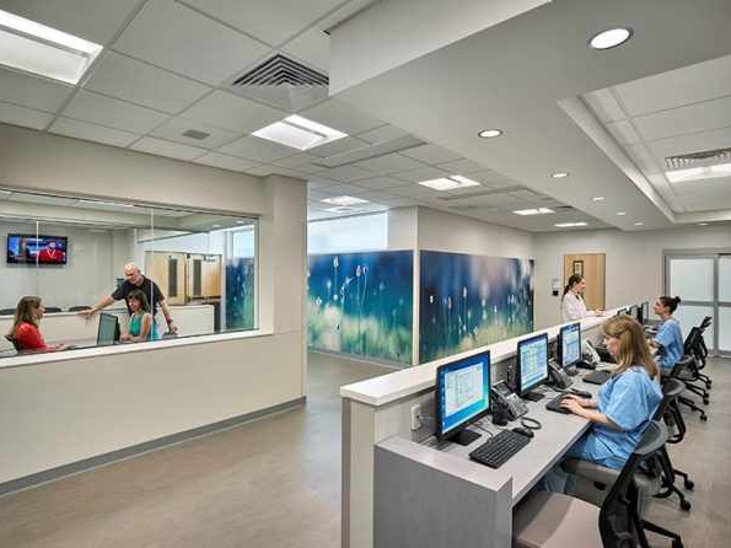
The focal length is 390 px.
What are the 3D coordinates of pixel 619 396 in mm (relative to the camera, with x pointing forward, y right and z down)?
(2129, 1371, 660)

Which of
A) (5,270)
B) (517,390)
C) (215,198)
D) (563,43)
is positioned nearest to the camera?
(563,43)

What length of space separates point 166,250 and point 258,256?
1.01 metres

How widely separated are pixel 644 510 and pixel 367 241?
5752 mm

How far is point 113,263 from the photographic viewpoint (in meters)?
3.96

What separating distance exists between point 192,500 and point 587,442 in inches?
105

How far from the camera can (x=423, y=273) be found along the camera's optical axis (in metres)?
6.89

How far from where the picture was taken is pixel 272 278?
460cm

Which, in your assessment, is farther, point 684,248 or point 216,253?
point 684,248

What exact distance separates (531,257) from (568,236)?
3.25 ft

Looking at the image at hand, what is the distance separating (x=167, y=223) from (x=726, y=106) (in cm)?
491

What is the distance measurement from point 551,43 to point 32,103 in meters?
3.20

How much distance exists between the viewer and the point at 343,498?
1933 millimetres

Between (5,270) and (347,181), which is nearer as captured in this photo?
(5,270)

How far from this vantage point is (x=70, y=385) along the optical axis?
127 inches

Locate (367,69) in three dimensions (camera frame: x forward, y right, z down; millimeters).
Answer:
(1847, 12, -957)

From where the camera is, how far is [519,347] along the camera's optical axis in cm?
268

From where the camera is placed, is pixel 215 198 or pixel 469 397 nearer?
pixel 469 397

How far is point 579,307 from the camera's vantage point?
5.25m

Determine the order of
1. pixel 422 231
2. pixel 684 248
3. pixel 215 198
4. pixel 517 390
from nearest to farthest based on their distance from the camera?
pixel 517 390, pixel 215 198, pixel 422 231, pixel 684 248

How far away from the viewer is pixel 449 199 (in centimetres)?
617

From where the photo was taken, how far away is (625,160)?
3822mm

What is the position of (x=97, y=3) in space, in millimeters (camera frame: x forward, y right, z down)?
(1733, -1178, -1191)
